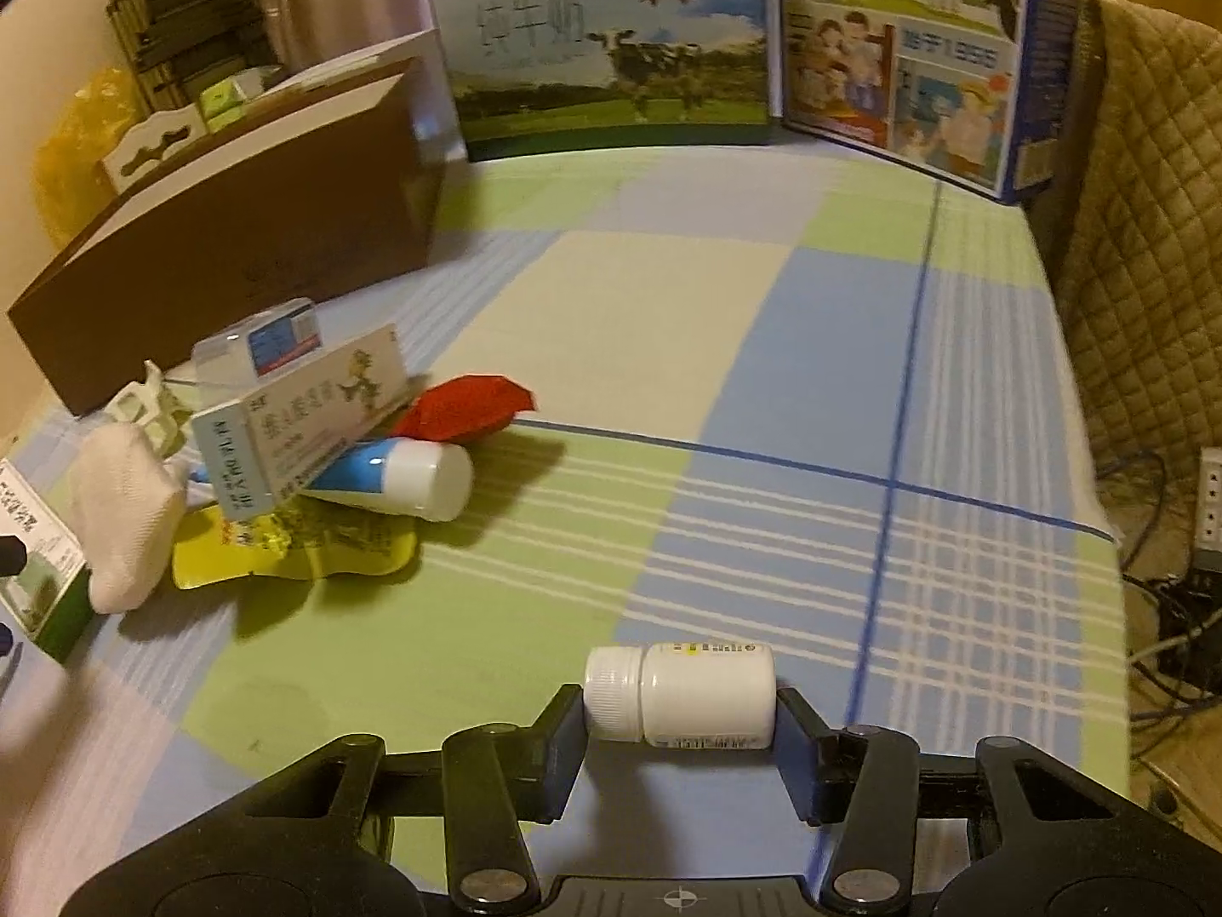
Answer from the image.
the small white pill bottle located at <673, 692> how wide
Probably around 0.9 inches.

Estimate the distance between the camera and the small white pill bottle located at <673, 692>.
The depth is 5.2 inches.

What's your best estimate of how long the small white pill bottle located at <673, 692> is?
1.6 inches or so.

